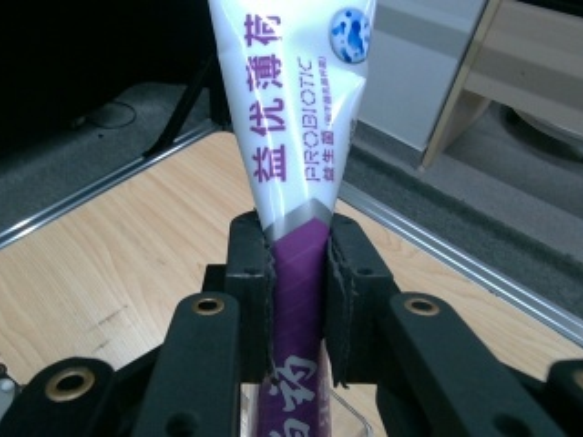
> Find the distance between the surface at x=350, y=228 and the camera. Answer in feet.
0.3 feet
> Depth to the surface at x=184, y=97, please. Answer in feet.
4.6 feet
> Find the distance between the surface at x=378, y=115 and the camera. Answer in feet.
4.9 feet
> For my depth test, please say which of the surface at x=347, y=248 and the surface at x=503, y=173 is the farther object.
the surface at x=503, y=173
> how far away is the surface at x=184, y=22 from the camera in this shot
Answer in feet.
5.1 feet
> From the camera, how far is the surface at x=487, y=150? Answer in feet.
5.3 feet
